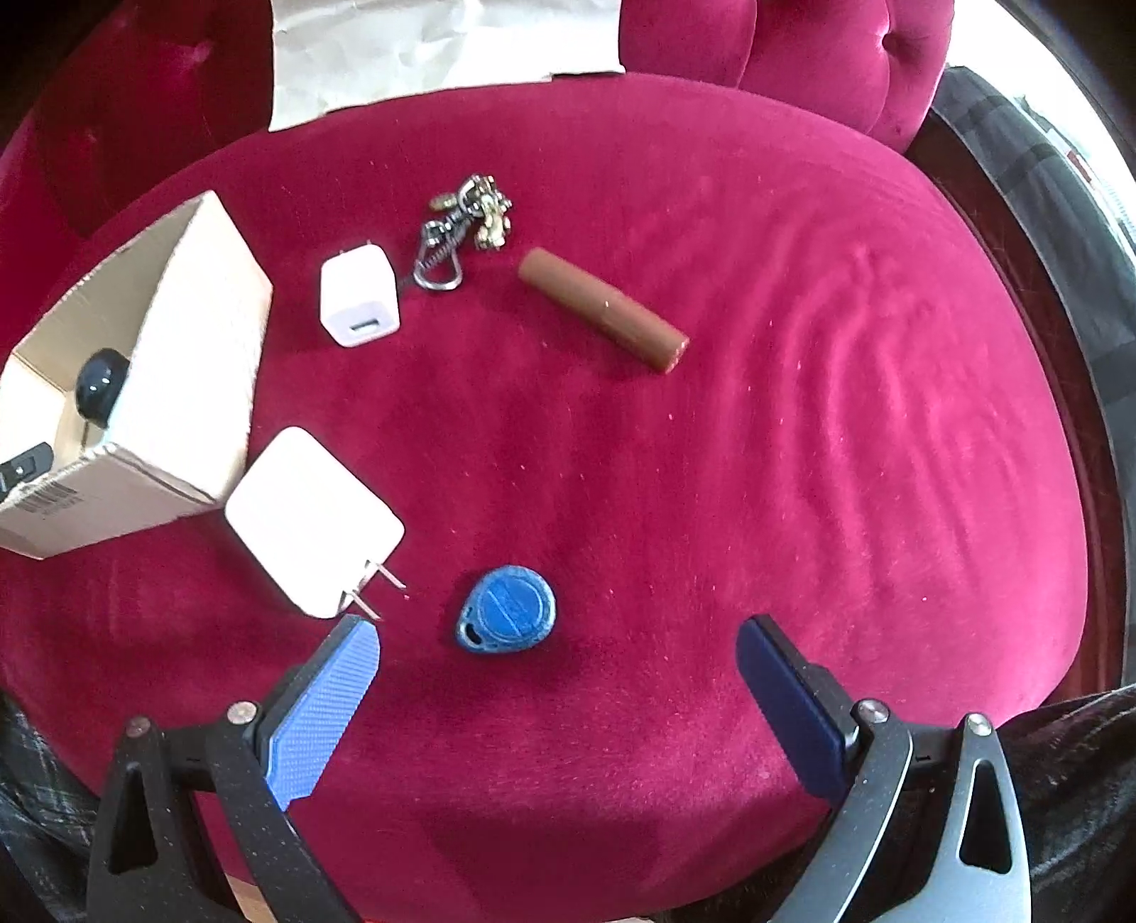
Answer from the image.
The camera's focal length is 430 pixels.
### Sliding the white plug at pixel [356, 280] straight sideways out of the frame, which way is the longer trip, right or left?
right

### Which direction, left or right, would you tug the white plug to get it farther from the middle of the image?
left

### To crop the white plug out of the photo while keeping the blue tag at pixel [510, 607], which edge should you trim from: bottom or top?
top

